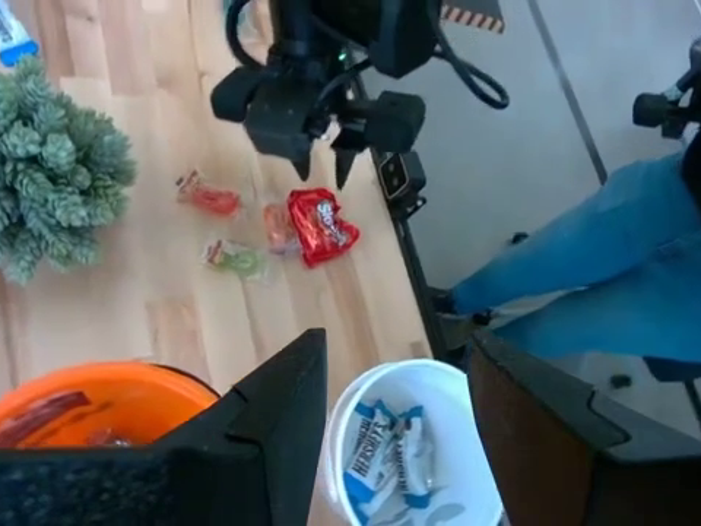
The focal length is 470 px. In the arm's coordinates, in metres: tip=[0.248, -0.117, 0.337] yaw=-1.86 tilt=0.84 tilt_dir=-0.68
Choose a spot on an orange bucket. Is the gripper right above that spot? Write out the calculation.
Orange bucket: pixel (100, 403)
Spot straight below the gripper: (210, 440)
Gap right in the image ≈ -0.082 m
Gap up in the image ≈ 0.017 m
Image right, in the arm's axes = (cos(yaw), sin(yaw)) = (cos(-1.86), sin(-1.86)) = (-0.285, -0.958)
Image up, in the arm's axes = (-sin(yaw), cos(yaw)) = (0.958, -0.285)
Move = gap right × image right + gap up × image up = -0.082 × (-0.285, -0.958) + 0.017 × (0.958, -0.285) = (0.040, 0.074) m
New position = tip + move = (0.248, -0.117) + (0.040, 0.074) = (0.288, -0.043) m
Length of the move = √(0.040² + 0.074²) = 0.084 m
Lined up (within 0.02 m)? 0.084 ≥ 0.02, so no
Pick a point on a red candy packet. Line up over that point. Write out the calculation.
Red candy packet: pixel (327, 235)
Spot straight below the gripper: (210, 440)
Gap right in the image ≈ 0.092 m
Gap up in the image ≈ 0.202 m
Image right, in the arm's axes = (cos(yaw), sin(yaw)) = (cos(-1.86), sin(-1.86)) = (-0.285, -0.958)
Image up, in the arm's axes = (-sin(yaw), cos(yaw)) = (0.958, -0.285)
Move = gap right × image right + gap up × image up = 0.092 × (-0.285, -0.958) + 0.202 × (0.958, -0.285) = (0.167, -0.146) m
New position = tip + move = (0.248, -0.117) + (0.167, -0.146) = (0.415, -0.263) m
Length of the move = √(0.167² + (-0.146)²) = 0.222 m
Lined up before moving (within 0.02 m)? 0.222 ≥ 0.02, so no
